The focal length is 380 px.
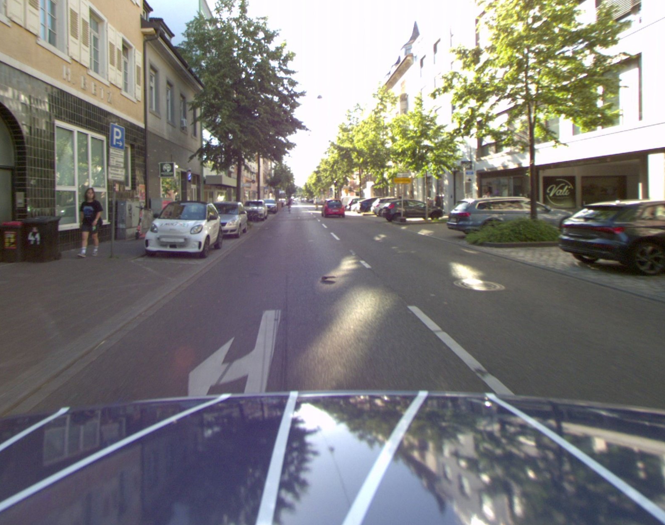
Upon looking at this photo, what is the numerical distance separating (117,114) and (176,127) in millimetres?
7215

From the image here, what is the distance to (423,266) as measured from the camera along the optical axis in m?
9.64

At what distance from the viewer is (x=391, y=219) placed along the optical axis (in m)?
26.3

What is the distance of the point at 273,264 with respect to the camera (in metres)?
9.83

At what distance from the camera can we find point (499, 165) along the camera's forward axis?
78.9ft

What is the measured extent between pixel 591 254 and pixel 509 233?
4621 mm

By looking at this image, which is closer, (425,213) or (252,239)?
(252,239)

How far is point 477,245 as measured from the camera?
42.1 feet

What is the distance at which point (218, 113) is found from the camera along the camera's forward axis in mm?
17548

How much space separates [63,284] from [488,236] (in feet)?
39.2

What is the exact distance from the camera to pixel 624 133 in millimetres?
14960

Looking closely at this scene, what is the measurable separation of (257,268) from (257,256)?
1.98 meters

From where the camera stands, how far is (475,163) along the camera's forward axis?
1063 inches

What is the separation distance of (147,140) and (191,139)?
7408 mm

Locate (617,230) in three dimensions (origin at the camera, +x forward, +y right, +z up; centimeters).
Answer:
(793, 539, 67)

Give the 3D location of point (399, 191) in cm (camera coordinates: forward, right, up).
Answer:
(4801, 805, 894)

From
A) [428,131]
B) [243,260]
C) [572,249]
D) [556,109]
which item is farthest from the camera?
[428,131]

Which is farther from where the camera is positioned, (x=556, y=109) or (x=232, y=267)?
(x=556, y=109)

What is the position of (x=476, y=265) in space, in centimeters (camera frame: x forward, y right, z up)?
(1008, 349, -1)

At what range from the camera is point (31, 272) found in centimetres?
781

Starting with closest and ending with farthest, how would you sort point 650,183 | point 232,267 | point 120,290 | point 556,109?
point 120,290 < point 232,267 < point 556,109 < point 650,183

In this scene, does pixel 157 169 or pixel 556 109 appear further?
pixel 157 169

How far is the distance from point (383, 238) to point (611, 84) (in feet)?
28.7
